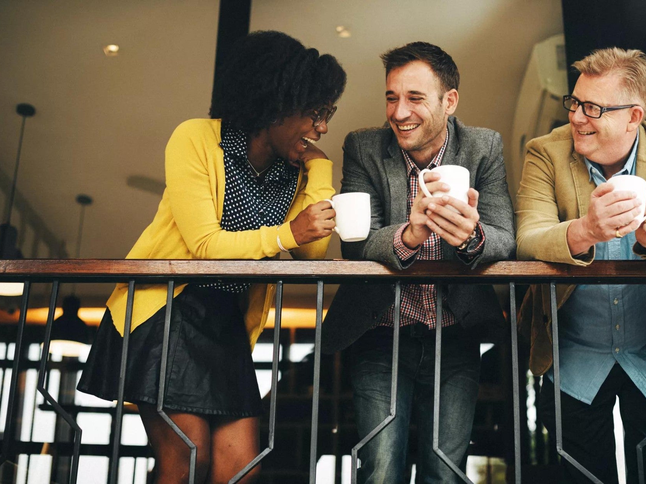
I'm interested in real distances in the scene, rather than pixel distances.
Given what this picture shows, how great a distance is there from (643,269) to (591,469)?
611 mm

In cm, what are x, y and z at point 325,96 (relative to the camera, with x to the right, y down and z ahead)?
(1, -41, 192)

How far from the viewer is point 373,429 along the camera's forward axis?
1.56 m

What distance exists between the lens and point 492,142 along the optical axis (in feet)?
6.41

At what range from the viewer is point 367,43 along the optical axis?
4156 mm

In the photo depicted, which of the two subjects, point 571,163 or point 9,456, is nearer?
point 571,163

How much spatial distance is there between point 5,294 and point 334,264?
3871 mm

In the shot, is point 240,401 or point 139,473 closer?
point 240,401

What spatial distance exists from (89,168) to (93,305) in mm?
2511

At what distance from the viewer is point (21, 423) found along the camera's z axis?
18.3ft

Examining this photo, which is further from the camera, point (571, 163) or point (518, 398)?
point (571, 163)

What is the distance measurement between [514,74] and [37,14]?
2.93m

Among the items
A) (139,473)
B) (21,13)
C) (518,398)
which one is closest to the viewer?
(518,398)

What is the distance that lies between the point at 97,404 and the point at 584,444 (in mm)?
4643

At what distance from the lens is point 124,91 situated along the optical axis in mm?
4472

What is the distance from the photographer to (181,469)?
1694 millimetres

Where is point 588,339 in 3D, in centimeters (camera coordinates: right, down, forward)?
(72, 26, 184)

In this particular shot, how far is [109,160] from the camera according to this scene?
496 cm

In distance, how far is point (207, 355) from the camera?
1.77 metres

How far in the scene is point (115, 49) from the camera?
428cm

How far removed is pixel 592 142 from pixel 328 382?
386cm

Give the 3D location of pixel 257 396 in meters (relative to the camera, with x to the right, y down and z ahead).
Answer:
(-0.18, 0.42, 1.84)

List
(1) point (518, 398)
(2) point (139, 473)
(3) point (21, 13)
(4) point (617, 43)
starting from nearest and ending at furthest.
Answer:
(1) point (518, 398) < (4) point (617, 43) < (3) point (21, 13) < (2) point (139, 473)
